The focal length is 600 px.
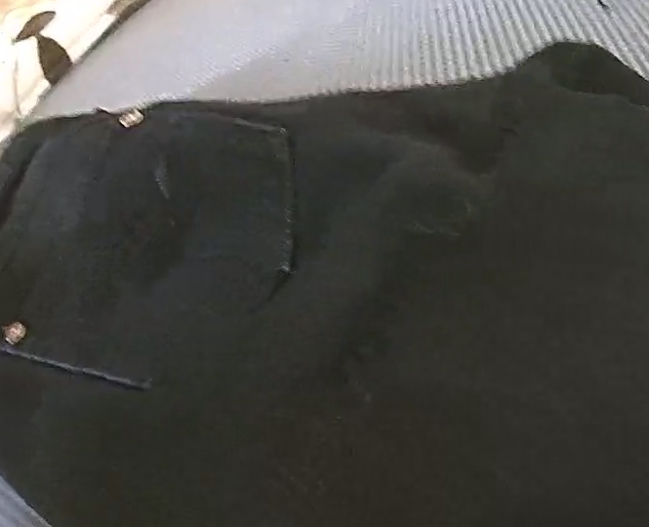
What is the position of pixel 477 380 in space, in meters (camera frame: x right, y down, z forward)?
(0.038, 0.029, 0.146)

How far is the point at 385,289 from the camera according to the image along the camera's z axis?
17.8 cm

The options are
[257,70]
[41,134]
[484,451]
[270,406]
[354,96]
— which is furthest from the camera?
[257,70]

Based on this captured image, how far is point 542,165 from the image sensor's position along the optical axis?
0.598 ft

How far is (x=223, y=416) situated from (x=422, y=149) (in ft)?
0.36

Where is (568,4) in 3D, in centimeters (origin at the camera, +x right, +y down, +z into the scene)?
(11.8, -14.7, 28.6)

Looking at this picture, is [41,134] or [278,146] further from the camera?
[41,134]

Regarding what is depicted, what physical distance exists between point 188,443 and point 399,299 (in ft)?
0.25

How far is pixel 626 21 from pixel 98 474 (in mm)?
301

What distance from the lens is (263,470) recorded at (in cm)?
15.9

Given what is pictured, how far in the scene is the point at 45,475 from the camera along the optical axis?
0.20 m

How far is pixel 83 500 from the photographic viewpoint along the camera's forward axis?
18.1 centimetres

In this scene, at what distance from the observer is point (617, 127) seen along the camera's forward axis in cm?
17.9

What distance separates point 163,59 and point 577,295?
1.347 ft

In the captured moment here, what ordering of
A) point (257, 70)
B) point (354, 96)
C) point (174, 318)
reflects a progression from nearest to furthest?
point (174, 318) < point (354, 96) < point (257, 70)

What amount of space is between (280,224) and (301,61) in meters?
0.17

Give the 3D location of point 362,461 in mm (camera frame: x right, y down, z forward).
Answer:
(9, 50, 146)

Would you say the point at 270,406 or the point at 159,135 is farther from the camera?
the point at 159,135

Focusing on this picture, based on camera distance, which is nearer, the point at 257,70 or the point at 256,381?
the point at 256,381

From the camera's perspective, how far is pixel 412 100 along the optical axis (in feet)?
0.76

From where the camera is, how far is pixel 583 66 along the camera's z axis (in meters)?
0.20

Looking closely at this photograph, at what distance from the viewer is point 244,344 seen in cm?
19.0

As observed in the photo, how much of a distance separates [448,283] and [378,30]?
8.62 inches
